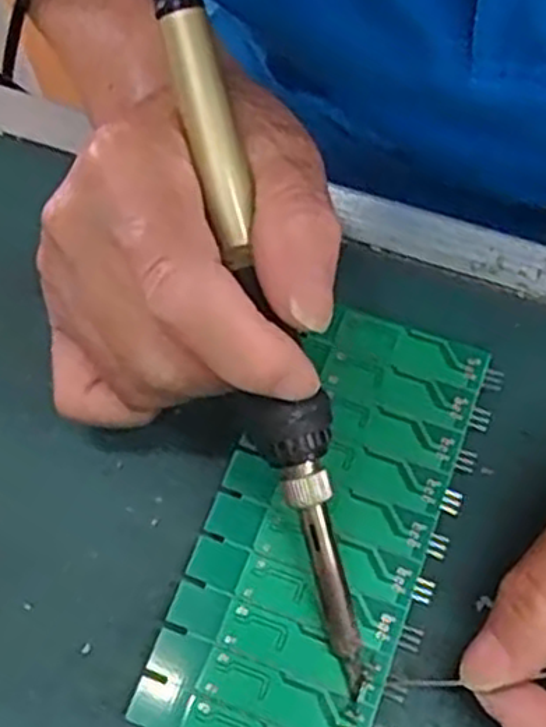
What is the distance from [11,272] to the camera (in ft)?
1.036

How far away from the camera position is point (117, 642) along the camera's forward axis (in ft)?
0.861

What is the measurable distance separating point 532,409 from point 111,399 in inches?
5.17

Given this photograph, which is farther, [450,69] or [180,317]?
[450,69]

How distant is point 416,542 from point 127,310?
107 mm

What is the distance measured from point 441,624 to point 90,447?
0.122m

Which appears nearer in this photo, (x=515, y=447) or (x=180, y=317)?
(x=180, y=317)

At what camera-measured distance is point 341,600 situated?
23.8 cm

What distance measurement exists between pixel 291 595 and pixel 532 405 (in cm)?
9.9

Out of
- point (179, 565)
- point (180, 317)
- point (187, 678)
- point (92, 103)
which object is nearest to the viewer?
point (180, 317)

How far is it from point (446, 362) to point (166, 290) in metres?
0.112

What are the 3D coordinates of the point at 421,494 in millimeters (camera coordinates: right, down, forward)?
(44, 39, 266)

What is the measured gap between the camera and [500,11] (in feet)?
0.857

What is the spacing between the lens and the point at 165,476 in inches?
11.07

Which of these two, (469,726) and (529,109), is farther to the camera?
(529,109)

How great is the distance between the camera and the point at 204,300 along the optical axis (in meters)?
0.205

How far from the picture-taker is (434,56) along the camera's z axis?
285 millimetres

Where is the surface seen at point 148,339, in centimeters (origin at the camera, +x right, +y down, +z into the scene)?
(-3.1, -0.6, 22.7)

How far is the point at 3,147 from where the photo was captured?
33.5cm

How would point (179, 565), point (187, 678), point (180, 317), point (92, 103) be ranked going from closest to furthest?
point (180, 317)
point (187, 678)
point (179, 565)
point (92, 103)

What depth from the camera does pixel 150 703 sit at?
0.244 m

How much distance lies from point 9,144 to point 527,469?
0.712 ft

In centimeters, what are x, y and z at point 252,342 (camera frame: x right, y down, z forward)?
(-0.5, -0.5, 20.9)
